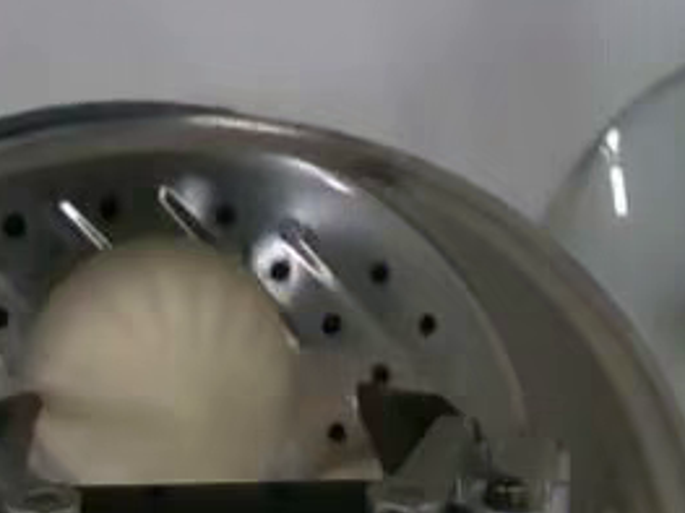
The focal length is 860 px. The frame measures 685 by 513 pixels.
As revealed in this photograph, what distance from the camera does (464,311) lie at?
29.1 centimetres

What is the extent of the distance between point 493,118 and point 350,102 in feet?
0.257

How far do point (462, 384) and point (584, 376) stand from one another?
0.175 feet

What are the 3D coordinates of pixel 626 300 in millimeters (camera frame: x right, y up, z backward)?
(151, -24, -507)

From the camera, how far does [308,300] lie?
0.887ft

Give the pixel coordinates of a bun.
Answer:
[167,363]

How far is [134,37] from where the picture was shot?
379 millimetres

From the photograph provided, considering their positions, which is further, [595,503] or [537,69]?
[537,69]

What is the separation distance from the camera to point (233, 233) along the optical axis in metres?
0.258

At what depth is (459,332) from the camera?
0.292 meters

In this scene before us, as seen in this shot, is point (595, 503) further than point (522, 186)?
No

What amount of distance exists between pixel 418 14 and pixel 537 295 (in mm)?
227

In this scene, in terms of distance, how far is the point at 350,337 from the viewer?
0.914ft

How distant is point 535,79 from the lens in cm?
46.1

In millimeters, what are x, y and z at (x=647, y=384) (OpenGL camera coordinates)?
(74, -32, -234)

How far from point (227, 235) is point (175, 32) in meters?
0.166

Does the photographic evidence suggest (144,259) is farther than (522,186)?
No

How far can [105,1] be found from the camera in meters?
0.371
